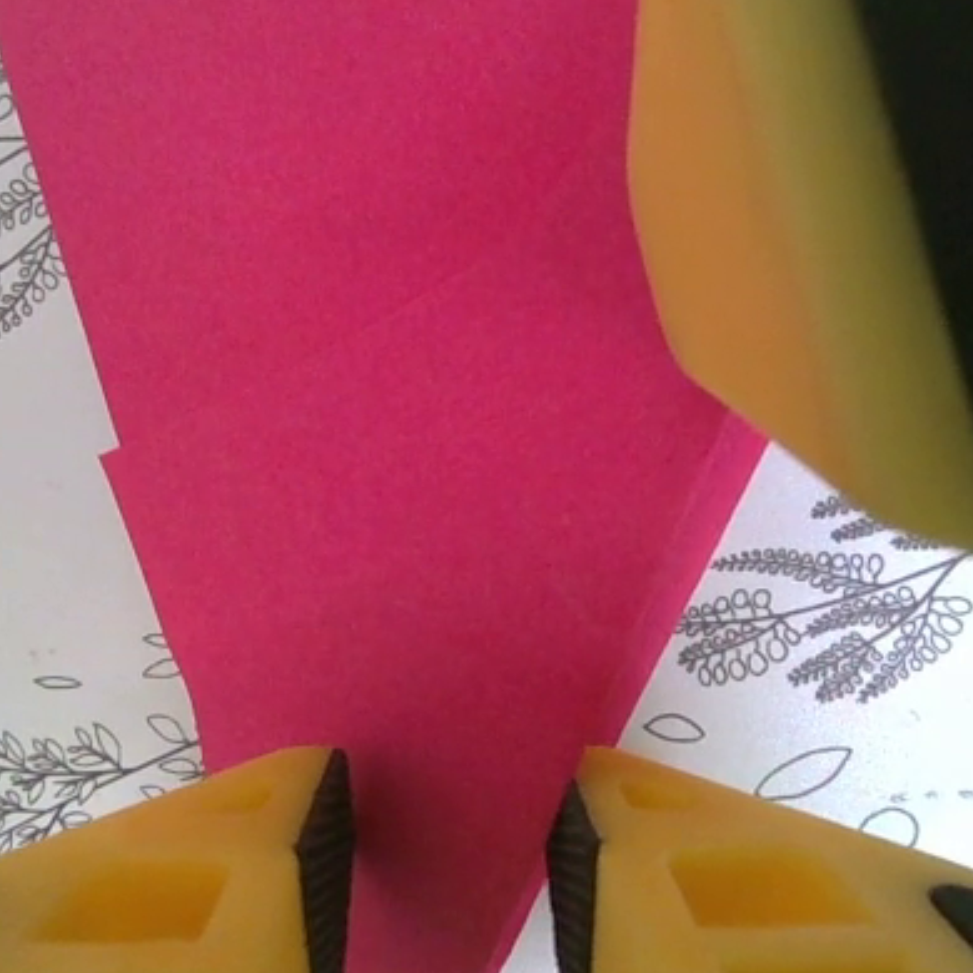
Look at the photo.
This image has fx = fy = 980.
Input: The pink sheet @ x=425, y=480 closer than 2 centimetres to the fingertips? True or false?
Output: False.
